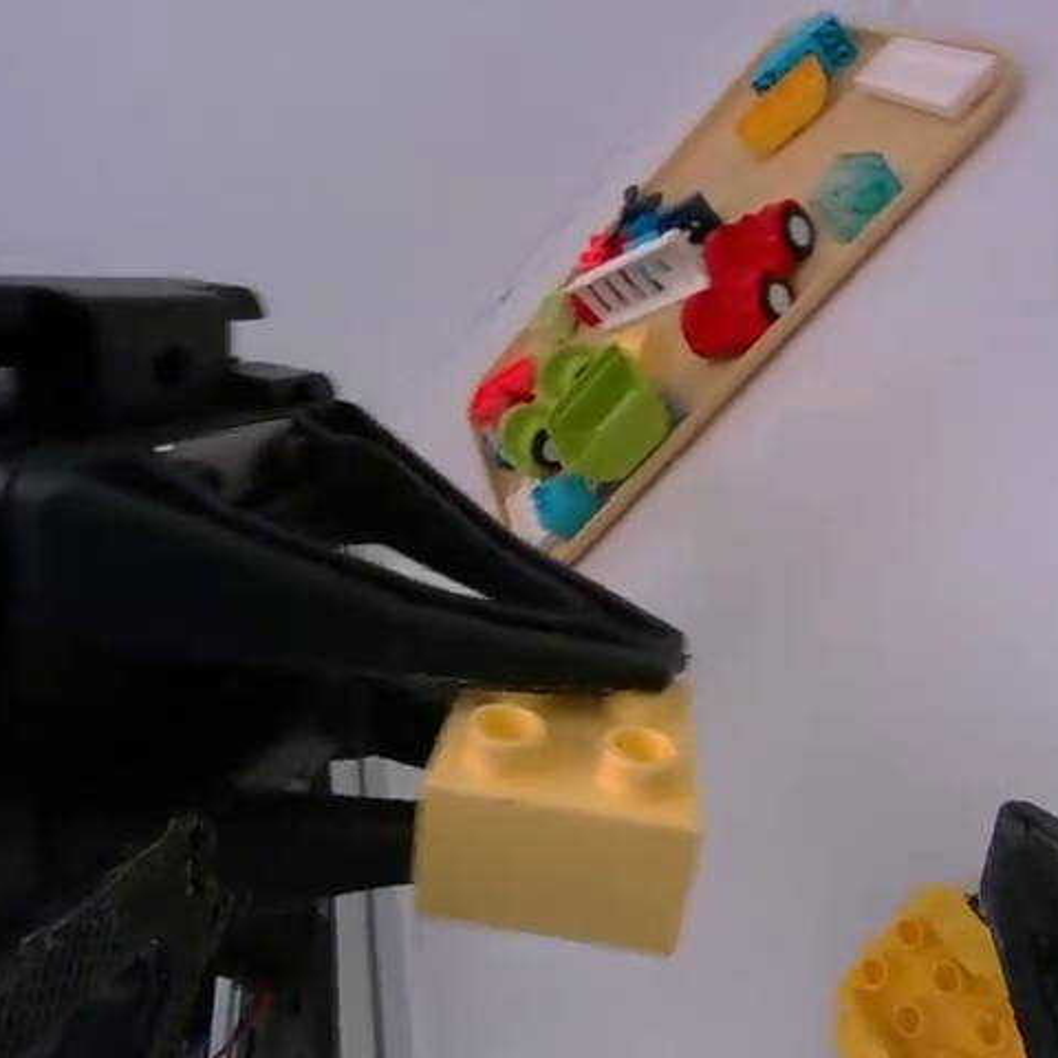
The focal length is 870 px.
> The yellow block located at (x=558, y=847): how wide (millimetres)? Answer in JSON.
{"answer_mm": 32}
